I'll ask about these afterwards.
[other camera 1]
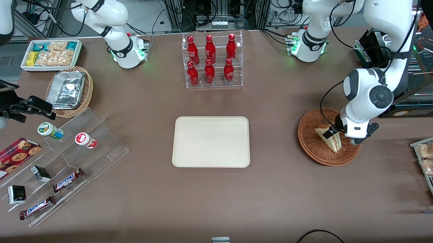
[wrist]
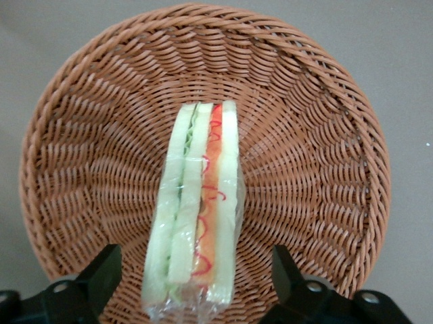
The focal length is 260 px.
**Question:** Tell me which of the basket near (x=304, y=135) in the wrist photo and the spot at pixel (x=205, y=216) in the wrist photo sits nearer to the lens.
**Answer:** the spot at pixel (x=205, y=216) in the wrist photo

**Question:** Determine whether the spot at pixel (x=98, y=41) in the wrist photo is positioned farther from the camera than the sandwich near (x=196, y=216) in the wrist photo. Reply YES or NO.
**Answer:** YES

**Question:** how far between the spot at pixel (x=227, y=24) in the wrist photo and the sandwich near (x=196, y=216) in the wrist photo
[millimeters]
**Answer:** 132 mm

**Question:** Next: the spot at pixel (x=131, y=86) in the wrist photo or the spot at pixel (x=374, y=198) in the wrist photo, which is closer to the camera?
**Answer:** the spot at pixel (x=374, y=198) in the wrist photo

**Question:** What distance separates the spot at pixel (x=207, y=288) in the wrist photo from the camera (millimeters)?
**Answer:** 136 mm

